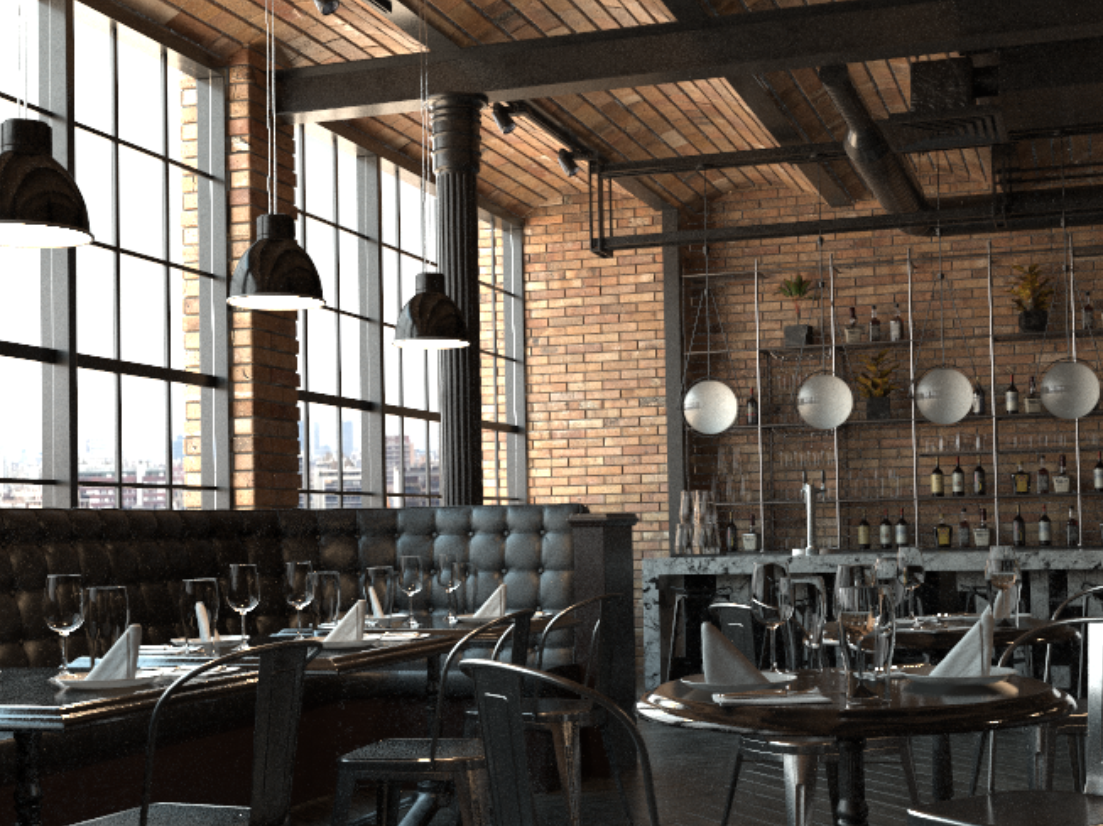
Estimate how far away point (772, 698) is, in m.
2.757
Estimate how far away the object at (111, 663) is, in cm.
335.7
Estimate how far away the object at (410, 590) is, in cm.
538.3
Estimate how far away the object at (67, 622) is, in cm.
351.1
